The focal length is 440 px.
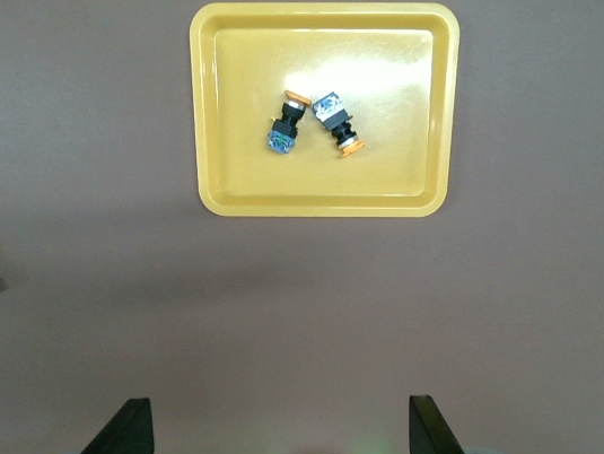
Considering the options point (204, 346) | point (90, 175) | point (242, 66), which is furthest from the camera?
point (204, 346)

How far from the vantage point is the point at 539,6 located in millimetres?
553

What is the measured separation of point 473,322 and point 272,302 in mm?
305

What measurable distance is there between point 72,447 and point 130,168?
1.605 ft

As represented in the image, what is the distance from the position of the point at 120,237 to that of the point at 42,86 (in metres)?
0.23

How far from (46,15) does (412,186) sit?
53.1 centimetres

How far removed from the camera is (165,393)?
694mm

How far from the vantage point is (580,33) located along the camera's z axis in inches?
21.95

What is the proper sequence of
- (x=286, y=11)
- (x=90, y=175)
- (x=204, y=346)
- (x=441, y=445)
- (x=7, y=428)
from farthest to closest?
(x=7, y=428) > (x=204, y=346) > (x=90, y=175) > (x=286, y=11) > (x=441, y=445)

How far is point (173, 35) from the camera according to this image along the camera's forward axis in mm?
577

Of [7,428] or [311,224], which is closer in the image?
[311,224]

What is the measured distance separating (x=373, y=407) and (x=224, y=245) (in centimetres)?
35.0

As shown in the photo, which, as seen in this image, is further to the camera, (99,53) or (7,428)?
(7,428)

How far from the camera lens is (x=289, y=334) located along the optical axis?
663 millimetres

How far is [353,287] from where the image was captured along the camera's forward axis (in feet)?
2.11

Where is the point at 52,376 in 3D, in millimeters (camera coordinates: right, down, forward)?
(-401, 241, 694)

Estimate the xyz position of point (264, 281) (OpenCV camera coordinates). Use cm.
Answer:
(-5.5, 8.1, 64.6)

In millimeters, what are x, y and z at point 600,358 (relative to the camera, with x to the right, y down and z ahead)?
(462, 204, 654)

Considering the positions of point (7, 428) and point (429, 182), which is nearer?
point (429, 182)

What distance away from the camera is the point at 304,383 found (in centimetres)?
68.1

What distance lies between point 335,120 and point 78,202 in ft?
1.26

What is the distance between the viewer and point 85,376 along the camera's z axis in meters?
0.69

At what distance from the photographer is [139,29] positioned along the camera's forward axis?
1.893 ft
